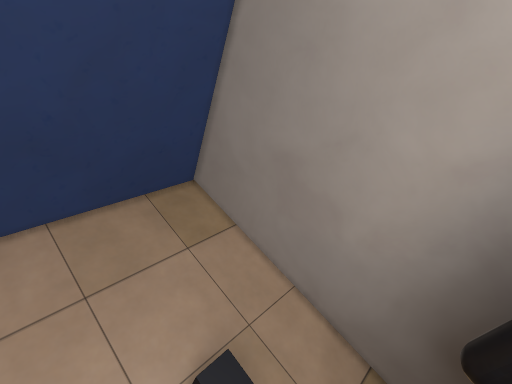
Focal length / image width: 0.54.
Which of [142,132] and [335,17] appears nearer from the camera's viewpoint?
[335,17]

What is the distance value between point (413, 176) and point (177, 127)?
1146 millimetres

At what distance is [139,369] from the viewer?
3.422 feet

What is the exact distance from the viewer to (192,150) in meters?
1.721

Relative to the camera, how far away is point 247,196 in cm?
159.2

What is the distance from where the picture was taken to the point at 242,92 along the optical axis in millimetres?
1400

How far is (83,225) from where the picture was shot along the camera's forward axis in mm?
1409

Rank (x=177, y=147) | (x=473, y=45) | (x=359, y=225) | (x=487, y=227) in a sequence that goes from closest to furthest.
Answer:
(x=473, y=45)
(x=487, y=227)
(x=359, y=225)
(x=177, y=147)

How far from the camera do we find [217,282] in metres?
1.409

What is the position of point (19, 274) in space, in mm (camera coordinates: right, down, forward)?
(-963, 336, 1152)

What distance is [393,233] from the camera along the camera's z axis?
1.075 m

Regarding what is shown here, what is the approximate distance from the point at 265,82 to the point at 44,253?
1243 mm

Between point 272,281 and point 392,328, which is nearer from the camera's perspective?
point 392,328

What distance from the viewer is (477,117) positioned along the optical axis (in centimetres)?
81.1

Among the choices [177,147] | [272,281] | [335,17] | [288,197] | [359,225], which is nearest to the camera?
[335,17]

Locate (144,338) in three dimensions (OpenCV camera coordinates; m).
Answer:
(-0.443, 0.582, 1.123)

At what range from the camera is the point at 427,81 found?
869 millimetres

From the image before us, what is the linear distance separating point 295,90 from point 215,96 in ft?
1.740

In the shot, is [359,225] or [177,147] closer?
[359,225]

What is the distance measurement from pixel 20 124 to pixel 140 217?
2.287 feet

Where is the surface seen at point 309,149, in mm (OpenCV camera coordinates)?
(232, -184, 1227)

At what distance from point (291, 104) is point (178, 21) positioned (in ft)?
1.877

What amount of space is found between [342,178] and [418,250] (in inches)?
14.97
